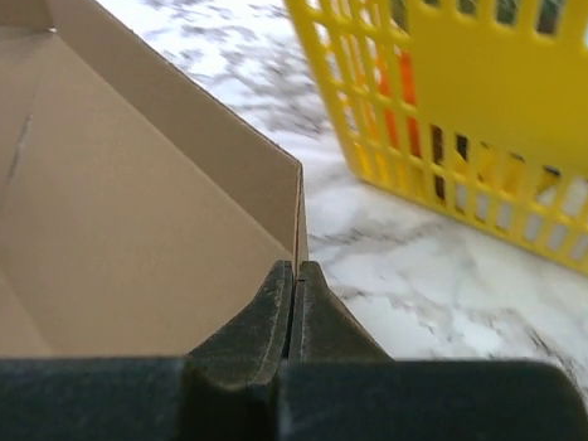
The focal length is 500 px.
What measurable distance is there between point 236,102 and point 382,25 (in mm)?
253

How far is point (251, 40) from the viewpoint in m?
0.50

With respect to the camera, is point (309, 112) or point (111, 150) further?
point (309, 112)

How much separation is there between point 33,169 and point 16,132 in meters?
0.03

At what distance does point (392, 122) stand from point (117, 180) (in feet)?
0.54

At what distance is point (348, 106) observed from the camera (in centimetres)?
31.4

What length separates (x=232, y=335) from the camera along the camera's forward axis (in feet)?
0.30

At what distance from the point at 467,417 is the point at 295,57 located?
0.47m

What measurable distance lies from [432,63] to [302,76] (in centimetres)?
25.0

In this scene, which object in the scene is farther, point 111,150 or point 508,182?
point 111,150

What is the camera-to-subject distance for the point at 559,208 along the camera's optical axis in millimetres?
261

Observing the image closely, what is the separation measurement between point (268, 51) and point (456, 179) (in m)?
0.27

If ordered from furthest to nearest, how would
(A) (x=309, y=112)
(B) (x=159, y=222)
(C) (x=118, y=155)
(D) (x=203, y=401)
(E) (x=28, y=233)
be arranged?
(A) (x=309, y=112), (E) (x=28, y=233), (C) (x=118, y=155), (B) (x=159, y=222), (D) (x=203, y=401)

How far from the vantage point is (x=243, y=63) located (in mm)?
482

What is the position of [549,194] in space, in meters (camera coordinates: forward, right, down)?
(0.260, 0.139, -0.014)

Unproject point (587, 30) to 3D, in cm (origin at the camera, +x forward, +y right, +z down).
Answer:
(16.4, 10.2, -6.6)

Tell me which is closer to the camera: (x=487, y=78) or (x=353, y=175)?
(x=487, y=78)

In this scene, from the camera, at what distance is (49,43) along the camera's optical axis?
33.8cm

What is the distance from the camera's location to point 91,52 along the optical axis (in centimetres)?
30.1

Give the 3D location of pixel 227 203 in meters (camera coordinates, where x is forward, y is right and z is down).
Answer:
(0.243, -0.032, -0.008)

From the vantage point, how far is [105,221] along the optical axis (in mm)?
300

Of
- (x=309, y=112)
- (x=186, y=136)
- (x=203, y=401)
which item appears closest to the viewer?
(x=203, y=401)

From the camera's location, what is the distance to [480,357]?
0.30 m
